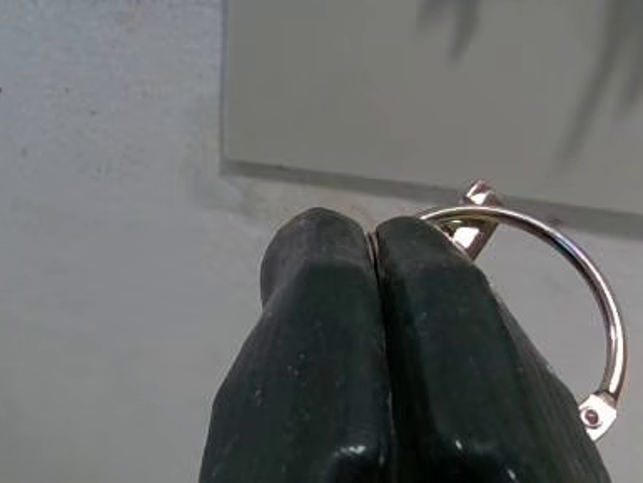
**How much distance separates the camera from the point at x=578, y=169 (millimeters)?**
260 mm

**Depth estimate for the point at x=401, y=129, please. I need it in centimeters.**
27.5 cm

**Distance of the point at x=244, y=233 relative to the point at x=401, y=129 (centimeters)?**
9.3 cm

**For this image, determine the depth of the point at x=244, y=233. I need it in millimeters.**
322 mm

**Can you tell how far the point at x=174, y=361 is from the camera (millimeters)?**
368 mm

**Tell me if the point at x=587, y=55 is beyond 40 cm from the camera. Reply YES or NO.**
NO

